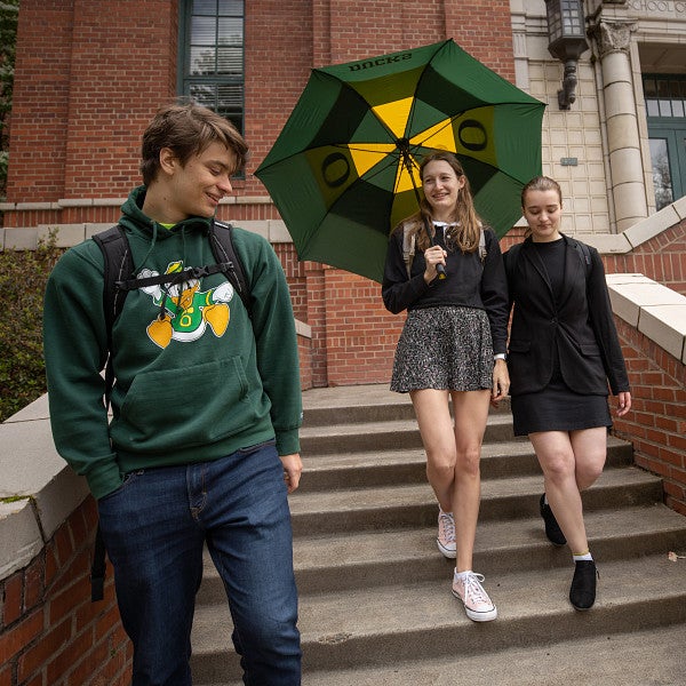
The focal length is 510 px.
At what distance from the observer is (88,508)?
6.61 feet

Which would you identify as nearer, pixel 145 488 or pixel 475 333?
pixel 145 488

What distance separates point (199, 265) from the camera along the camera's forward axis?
1.61 metres

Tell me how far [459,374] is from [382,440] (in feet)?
5.33

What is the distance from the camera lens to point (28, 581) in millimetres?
1568

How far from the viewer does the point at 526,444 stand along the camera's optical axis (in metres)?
3.93

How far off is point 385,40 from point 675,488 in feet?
22.1

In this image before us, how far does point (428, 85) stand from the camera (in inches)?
110

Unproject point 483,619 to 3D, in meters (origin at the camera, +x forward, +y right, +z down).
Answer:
(2.39, 0.66, 1.30)

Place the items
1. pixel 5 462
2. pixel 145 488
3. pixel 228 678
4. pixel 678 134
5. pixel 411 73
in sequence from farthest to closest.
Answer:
pixel 678 134
pixel 411 73
pixel 228 678
pixel 5 462
pixel 145 488

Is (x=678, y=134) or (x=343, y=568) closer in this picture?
(x=343, y=568)

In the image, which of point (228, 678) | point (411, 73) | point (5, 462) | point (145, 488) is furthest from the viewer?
point (411, 73)

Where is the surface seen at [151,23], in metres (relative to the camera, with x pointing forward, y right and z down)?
(7.27, -2.73, -4.56)

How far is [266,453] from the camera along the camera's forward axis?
161 centimetres

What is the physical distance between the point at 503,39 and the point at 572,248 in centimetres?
632

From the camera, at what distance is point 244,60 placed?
25.1 feet

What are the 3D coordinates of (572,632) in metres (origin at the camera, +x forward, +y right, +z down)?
(2.48, 1.12, 1.41)

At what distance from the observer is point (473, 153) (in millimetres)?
2988

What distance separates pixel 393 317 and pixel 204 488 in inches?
201

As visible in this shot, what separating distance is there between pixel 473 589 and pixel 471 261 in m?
1.60

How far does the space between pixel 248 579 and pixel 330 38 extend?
24.6 feet

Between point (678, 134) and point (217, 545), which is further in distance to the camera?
point (678, 134)

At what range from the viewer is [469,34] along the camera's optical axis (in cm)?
740
